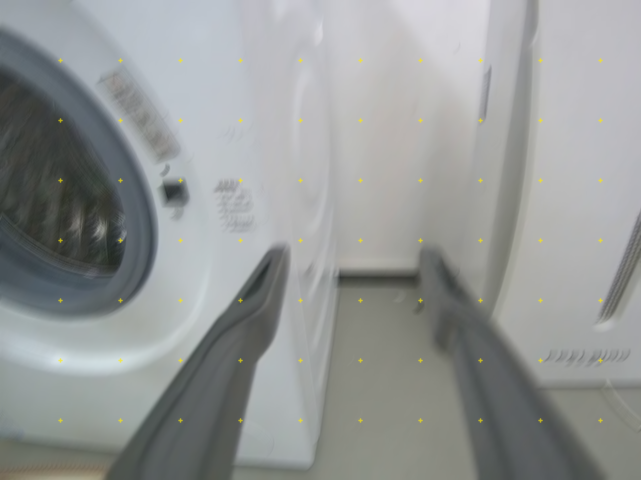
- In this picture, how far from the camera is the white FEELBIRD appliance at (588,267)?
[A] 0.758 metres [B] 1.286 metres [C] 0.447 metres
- [C] 0.447 metres
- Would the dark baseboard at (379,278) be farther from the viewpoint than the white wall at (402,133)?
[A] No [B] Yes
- [B] Yes
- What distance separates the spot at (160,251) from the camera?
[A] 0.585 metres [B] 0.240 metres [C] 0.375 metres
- [C] 0.375 metres
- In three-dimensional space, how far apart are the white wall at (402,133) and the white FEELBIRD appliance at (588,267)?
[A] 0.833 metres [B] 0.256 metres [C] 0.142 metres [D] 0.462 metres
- [D] 0.462 metres
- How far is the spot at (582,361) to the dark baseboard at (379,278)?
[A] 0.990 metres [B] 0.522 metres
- [B] 0.522 metres
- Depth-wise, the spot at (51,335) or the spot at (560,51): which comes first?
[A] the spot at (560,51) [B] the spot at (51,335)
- [A] the spot at (560,51)
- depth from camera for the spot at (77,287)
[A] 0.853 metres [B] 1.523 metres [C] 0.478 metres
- [C] 0.478 metres
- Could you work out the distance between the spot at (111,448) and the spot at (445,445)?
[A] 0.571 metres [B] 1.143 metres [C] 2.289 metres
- [A] 0.571 metres
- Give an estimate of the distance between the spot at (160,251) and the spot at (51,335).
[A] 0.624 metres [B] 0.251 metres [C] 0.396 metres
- [B] 0.251 metres
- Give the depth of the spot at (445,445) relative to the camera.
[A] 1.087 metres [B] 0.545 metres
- [B] 0.545 metres
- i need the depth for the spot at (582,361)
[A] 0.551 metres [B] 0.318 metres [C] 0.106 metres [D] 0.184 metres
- [A] 0.551 metres
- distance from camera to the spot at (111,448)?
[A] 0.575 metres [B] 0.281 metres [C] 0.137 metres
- [A] 0.575 metres
